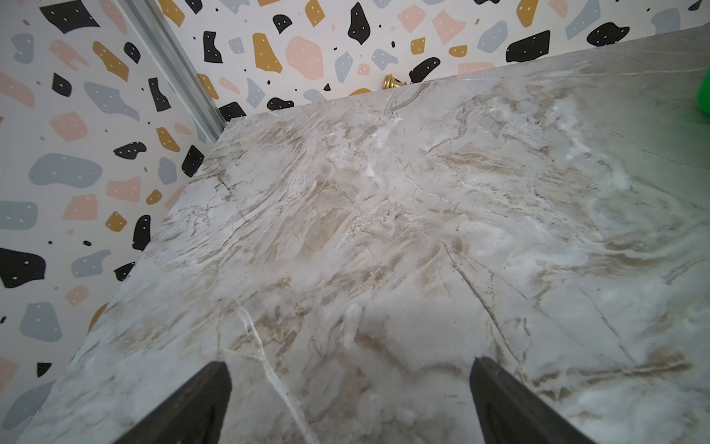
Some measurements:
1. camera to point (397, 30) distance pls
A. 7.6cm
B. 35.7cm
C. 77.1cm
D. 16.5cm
B
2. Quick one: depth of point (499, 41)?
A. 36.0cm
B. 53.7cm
A
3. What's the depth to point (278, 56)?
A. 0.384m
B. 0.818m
A
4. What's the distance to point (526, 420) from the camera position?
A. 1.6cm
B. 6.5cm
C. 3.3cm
B
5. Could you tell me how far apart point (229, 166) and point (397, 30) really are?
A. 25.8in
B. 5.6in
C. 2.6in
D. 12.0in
D
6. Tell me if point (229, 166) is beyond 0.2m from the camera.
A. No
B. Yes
B
